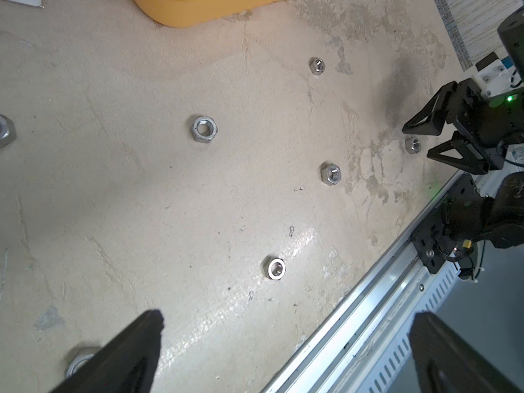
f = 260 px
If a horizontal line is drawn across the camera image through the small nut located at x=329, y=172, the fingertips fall below it.
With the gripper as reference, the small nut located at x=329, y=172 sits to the right.
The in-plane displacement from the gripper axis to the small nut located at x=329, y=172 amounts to 2.0 inches right and 2.5 inches down.
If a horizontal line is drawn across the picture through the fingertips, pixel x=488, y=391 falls below it.
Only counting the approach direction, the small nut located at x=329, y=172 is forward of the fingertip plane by 9.7 inches.
